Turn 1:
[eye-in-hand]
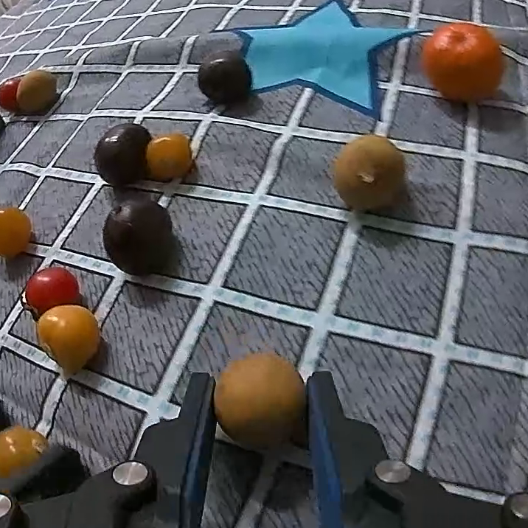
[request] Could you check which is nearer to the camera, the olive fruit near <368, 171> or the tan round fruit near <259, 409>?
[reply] tan round fruit
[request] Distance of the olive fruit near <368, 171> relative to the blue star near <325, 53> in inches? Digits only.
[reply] 4.2
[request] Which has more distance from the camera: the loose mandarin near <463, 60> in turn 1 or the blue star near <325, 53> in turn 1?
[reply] blue star
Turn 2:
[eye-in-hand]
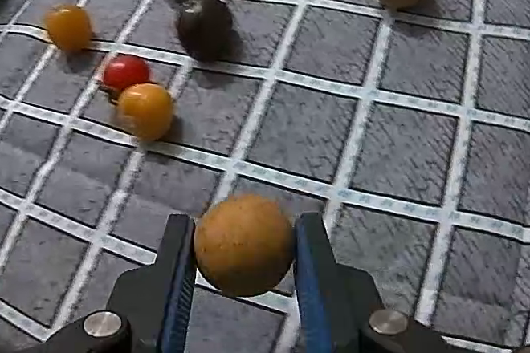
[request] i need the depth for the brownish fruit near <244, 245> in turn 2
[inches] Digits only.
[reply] 4.2
